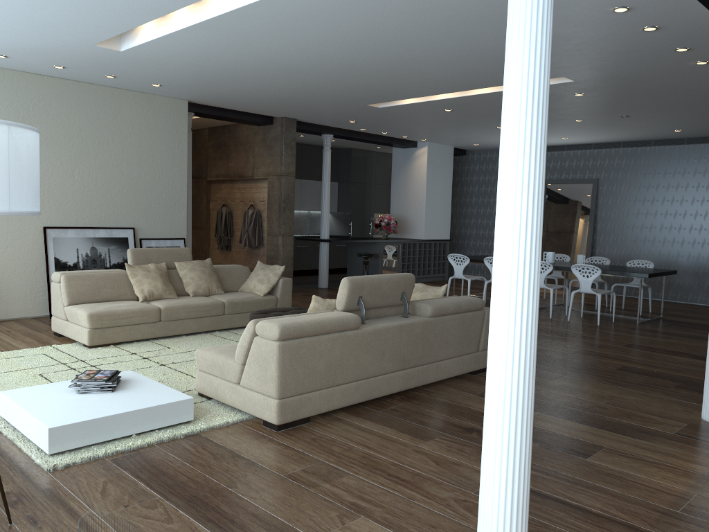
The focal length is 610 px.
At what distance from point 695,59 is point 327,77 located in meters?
3.82

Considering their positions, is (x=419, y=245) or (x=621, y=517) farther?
(x=419, y=245)

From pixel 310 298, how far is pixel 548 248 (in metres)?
5.61

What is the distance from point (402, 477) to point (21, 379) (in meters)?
3.31

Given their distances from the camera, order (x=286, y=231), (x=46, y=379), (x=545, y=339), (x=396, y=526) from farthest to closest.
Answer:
(x=286, y=231)
(x=545, y=339)
(x=46, y=379)
(x=396, y=526)

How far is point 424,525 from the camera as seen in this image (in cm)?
281

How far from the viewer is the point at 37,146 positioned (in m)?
2.62

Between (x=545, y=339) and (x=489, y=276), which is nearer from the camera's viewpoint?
(x=545, y=339)

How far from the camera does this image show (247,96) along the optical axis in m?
8.53

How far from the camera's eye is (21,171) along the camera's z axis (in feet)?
8.15

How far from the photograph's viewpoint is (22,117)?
7407 mm

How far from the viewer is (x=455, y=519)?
287 cm

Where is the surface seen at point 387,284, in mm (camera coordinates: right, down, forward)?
(257, 144, 4807)

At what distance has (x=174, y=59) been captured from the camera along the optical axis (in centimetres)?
654

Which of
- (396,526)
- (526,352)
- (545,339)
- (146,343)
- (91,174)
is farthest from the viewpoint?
(91,174)

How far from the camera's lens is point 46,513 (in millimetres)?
2805

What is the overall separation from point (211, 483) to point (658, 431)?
9.79 ft

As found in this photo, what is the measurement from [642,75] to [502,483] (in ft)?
19.0

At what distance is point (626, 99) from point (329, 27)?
179 inches

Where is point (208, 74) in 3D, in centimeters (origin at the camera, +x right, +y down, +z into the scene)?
(-172, -225, 722)

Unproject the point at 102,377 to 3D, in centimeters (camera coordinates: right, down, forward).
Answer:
(-169, 75, 412)

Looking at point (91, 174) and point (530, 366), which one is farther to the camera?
point (91, 174)

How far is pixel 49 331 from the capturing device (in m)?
6.87
